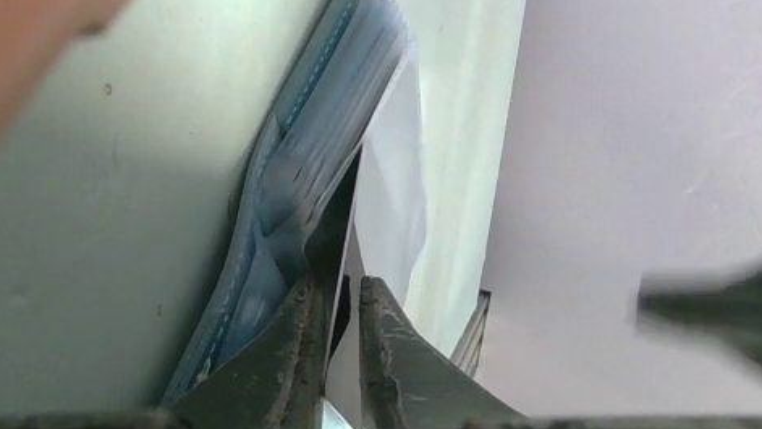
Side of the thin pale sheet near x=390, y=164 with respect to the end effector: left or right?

right

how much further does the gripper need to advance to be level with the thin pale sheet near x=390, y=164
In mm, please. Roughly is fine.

35

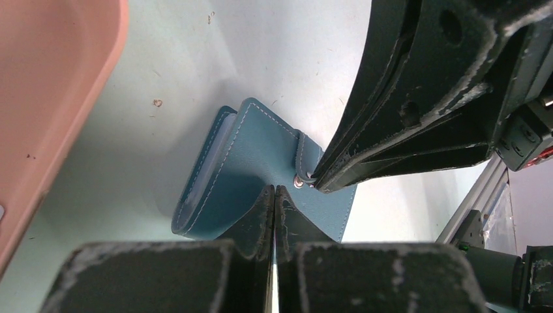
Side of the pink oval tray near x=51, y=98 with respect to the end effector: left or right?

left

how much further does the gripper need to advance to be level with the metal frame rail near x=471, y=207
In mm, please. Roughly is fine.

127

